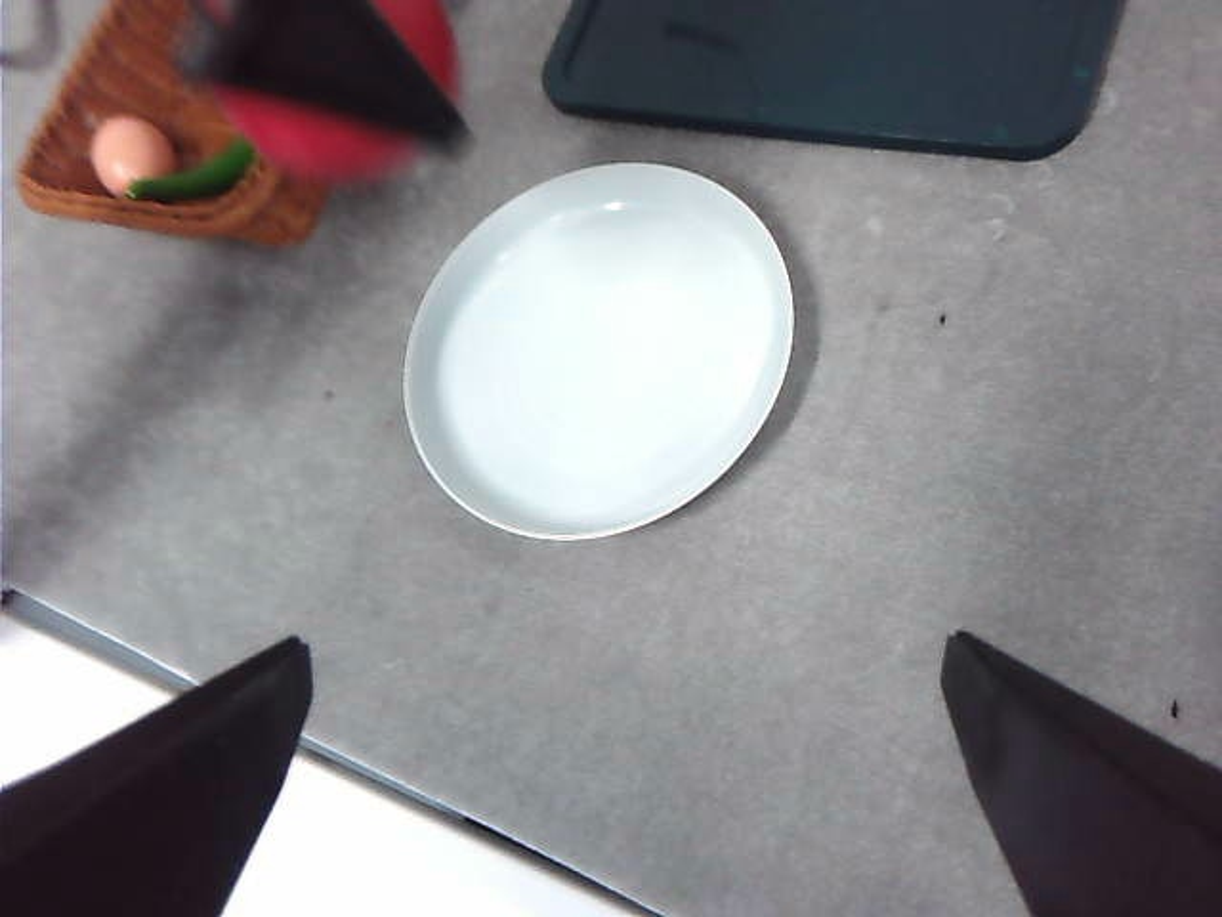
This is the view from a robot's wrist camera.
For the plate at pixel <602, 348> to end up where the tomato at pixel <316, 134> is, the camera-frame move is 8.5 cm left, 5.0 cm up and 13.2 cm back.
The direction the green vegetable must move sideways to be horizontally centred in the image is right.
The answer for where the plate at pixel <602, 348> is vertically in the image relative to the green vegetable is down.
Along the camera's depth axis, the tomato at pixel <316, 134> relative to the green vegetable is closer.
